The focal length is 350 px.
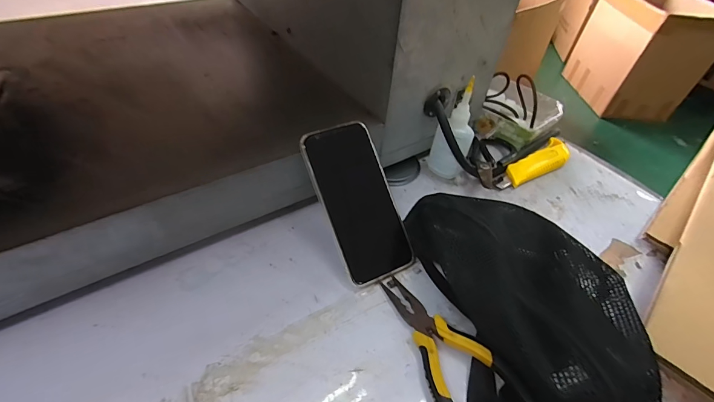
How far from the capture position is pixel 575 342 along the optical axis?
0.261m

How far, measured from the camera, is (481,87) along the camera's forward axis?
1.571ft

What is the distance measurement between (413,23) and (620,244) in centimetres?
35.6

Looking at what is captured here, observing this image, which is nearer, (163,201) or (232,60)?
(163,201)

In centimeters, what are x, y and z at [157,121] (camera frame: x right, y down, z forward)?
(-22.2, -8.8, 38.8)

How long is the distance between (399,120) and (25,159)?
0.374m

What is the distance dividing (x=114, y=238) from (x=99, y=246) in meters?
0.012

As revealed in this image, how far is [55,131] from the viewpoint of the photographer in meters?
0.356

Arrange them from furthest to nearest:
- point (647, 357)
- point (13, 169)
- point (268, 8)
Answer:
point (268, 8)
point (13, 169)
point (647, 357)

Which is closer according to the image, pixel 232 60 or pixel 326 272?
pixel 326 272

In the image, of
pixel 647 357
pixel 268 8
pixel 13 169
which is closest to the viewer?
pixel 647 357

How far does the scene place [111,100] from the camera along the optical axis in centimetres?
40.7

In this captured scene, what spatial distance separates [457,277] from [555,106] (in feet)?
1.373

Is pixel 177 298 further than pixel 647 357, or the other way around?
pixel 177 298

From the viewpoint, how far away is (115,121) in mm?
380

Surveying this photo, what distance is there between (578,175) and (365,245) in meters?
0.366

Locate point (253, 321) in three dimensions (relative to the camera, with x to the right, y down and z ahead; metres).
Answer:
(-0.097, 0.112, 0.326)

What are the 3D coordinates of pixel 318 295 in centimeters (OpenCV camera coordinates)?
(-3.8, 9.4, 34.8)

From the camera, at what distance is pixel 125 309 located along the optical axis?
0.329 m

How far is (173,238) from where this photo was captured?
0.337 m

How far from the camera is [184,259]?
36.9 cm

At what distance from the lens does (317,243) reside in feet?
1.275

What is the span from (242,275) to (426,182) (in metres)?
0.263
